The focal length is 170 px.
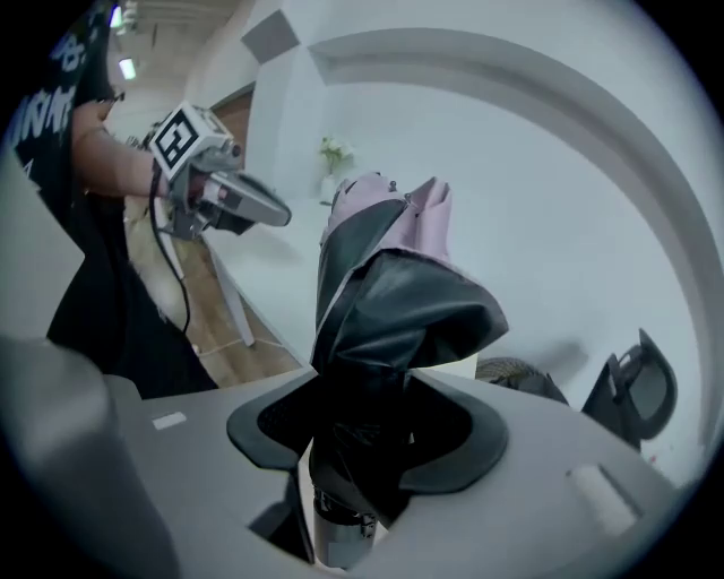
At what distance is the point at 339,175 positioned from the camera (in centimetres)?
70.3

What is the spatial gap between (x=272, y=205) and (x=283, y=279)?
15.4 centimetres

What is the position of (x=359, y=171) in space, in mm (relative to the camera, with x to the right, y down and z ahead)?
(-18, -493, 650)

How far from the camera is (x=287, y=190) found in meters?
0.770

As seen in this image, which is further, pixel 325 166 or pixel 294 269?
pixel 325 166

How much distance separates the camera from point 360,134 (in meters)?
0.570

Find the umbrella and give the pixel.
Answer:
(384,293)

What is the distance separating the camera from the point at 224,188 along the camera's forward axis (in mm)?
146

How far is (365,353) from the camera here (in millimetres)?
88

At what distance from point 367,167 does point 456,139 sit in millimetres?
359

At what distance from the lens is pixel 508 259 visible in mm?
480

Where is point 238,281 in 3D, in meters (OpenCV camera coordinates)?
(-0.223, -0.010, 0.264)

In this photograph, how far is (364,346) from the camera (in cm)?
8.8

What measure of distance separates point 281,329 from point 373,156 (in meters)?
0.706

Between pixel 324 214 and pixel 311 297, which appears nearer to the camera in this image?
pixel 311 297

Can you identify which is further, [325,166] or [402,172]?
[325,166]

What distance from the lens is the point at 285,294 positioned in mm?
278

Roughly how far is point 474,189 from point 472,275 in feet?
0.995
